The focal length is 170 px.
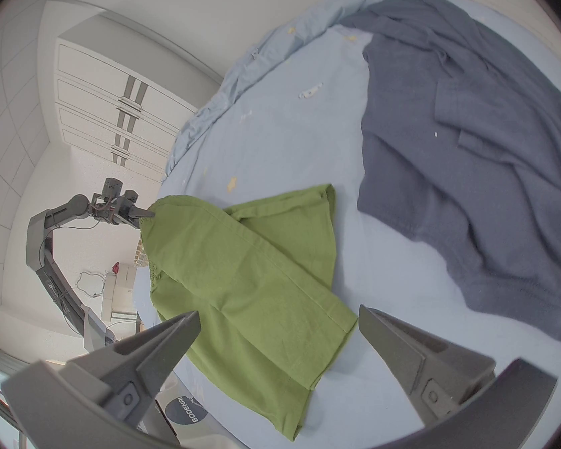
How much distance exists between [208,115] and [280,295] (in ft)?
2.767

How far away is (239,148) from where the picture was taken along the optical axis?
0.379m

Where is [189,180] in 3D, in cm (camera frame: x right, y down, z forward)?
(-34.6, -16.8, 59.7)

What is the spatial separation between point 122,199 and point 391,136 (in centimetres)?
52.2

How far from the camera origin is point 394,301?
0.363 feet

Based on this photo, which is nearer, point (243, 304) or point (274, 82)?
point (243, 304)

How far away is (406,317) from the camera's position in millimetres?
101

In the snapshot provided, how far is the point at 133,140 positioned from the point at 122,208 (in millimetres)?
1783

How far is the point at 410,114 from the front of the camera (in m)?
0.131

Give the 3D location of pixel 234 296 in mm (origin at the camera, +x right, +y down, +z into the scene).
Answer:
(-56, 89, 199)

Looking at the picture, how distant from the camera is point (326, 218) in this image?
16.2 centimetres

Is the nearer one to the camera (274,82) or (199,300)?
(199,300)

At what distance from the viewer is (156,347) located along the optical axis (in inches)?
1.87

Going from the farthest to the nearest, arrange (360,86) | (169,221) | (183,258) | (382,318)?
(169,221) → (183,258) → (360,86) → (382,318)

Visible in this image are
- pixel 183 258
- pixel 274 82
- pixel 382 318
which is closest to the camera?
pixel 382 318

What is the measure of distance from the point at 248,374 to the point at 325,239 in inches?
6.77

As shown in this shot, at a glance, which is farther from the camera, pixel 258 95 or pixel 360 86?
pixel 258 95

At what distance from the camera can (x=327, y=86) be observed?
0.808 feet

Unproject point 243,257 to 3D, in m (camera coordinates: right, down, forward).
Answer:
(-0.046, 0.041, 0.207)

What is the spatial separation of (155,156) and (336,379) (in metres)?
2.308

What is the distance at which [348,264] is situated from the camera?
0.144 metres

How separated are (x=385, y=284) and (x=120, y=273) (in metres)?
3.558

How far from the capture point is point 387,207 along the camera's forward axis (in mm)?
128
